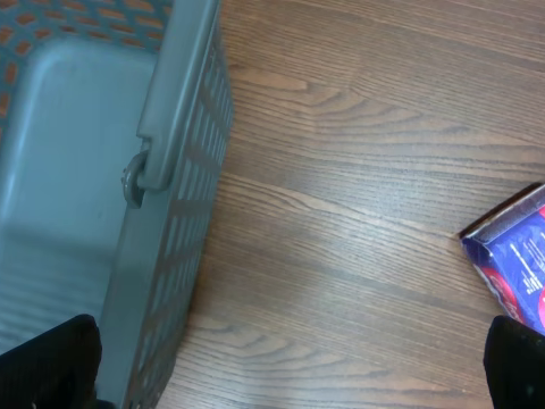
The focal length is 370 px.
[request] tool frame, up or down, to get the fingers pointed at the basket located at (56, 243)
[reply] down
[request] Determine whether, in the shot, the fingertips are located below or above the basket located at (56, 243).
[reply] below
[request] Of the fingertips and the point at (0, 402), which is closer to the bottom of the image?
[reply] the point at (0, 402)
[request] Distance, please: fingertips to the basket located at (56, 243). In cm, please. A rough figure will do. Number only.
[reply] 41
